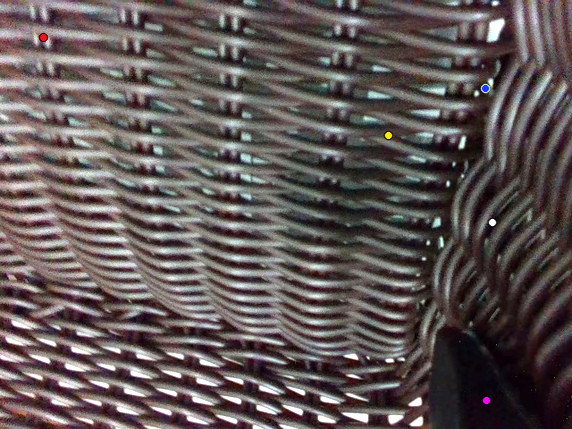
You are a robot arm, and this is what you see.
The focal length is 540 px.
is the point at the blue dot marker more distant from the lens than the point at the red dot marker no
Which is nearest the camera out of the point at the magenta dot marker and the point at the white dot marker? the point at the magenta dot marker
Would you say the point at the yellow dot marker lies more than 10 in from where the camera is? no
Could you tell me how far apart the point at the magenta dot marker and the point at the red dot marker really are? approximately 5.9 in
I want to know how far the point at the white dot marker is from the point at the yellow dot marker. approximately 1.4 in
